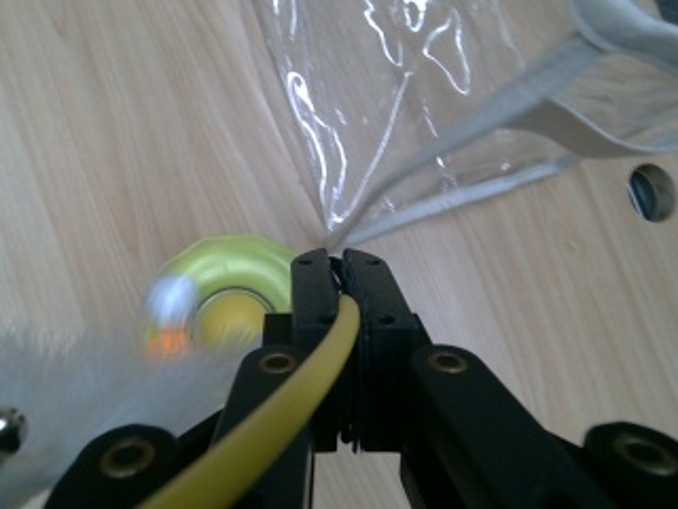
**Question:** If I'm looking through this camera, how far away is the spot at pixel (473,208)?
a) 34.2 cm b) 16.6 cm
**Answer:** a

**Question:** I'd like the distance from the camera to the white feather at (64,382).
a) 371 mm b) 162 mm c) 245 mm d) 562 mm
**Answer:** c

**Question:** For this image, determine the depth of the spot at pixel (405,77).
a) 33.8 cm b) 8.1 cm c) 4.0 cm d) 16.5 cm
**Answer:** a

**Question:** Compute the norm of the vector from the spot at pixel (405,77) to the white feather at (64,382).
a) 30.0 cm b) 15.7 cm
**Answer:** a

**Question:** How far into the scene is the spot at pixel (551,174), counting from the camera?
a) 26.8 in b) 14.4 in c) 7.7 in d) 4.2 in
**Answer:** b

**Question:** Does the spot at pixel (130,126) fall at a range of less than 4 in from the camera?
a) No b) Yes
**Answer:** a

